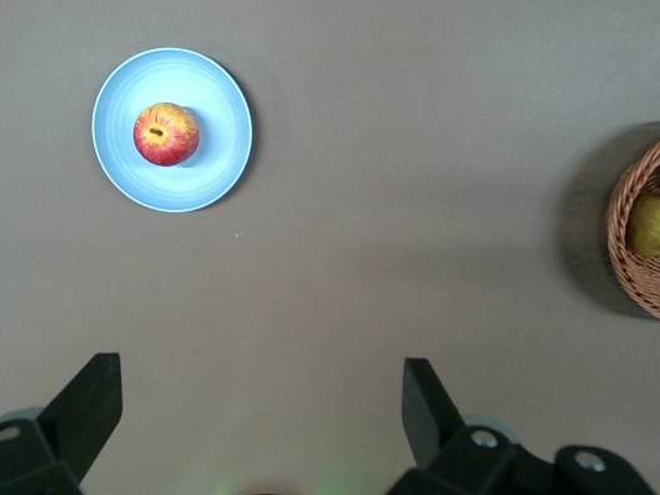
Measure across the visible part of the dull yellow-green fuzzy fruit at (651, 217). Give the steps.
Actual span: about 6.7 cm
Edge pixels: (651, 195), (651, 256)
Span in pixels = 256 - 195 = 61 px
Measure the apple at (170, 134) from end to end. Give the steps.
Actual span: about 7.3 cm
Edge pixels: (134, 134), (198, 134)
Span in pixels = 198 - 134 = 64 px
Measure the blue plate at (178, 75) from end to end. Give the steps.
Actual span: about 19.8 cm
Edge pixels: (172, 48), (172, 211)
Span in pixels = 211 - 48 = 163 px
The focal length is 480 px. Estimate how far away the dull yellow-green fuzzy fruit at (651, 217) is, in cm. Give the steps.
Depth = focal length * actual span / span in pixels = 480 * 6.7 / 61 = 52.7 cm
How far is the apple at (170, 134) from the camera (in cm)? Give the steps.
Depth = focal length * actual span / span in pixels = 480 * 7.3 / 64 = 54.8 cm
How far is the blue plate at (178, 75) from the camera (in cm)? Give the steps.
Depth = focal length * actual span / span in pixels = 480 * 19.8 / 163 = 58.3 cm
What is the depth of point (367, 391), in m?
0.65
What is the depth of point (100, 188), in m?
0.62
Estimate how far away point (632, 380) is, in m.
0.62
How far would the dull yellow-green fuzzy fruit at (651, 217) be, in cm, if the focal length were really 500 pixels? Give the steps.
Depth = focal length * actual span / span in pixels = 500 * 6.7 / 61 = 54.9 cm
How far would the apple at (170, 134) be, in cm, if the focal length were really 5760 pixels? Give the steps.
Depth = focal length * actual span / span in pixels = 5760 * 7.3 / 64 = 657.0 cm
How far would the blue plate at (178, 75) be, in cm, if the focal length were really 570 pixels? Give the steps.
Depth = focal length * actual span / span in pixels = 570 * 19.8 / 163 = 69.2 cm
